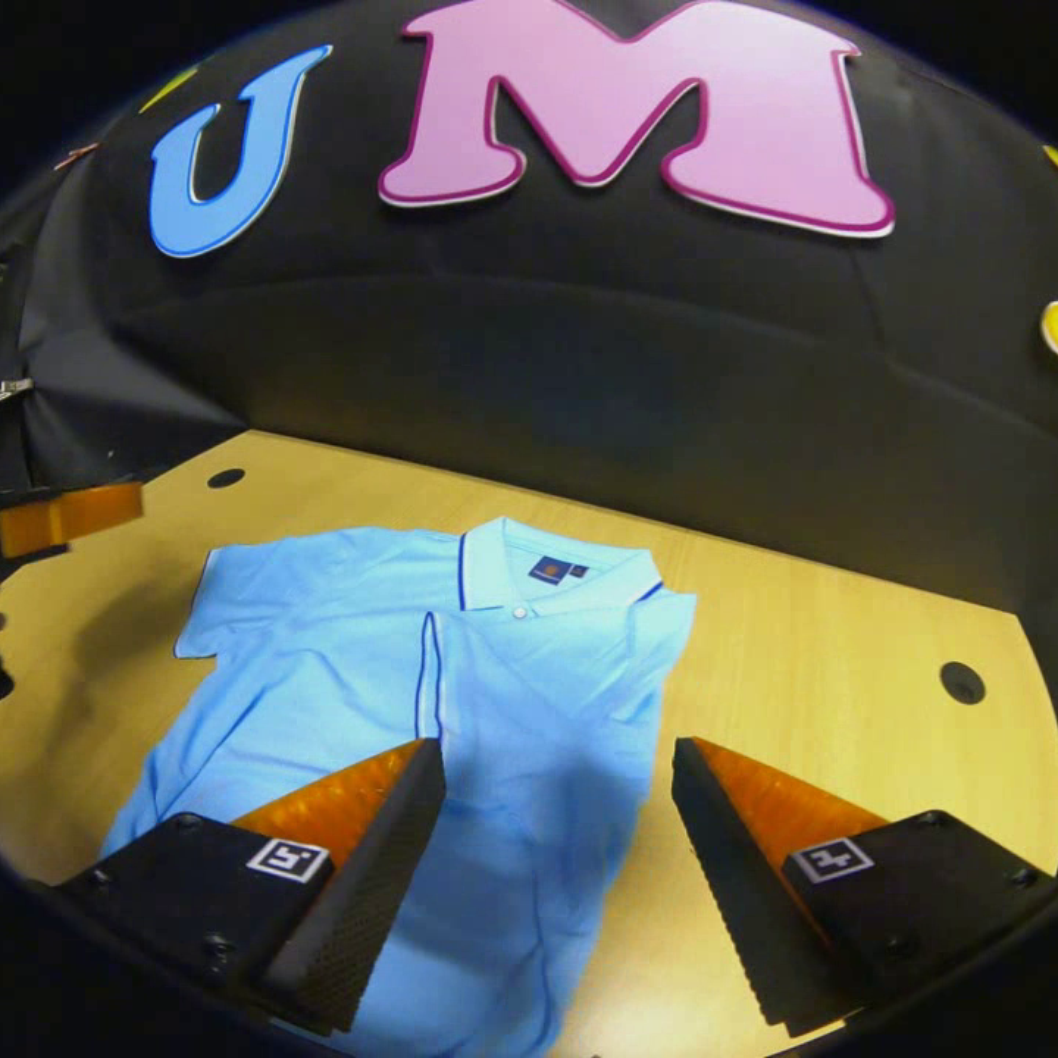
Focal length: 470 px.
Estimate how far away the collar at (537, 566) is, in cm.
39.9
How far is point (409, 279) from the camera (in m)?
0.311
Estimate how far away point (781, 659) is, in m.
0.310
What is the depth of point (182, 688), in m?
0.235
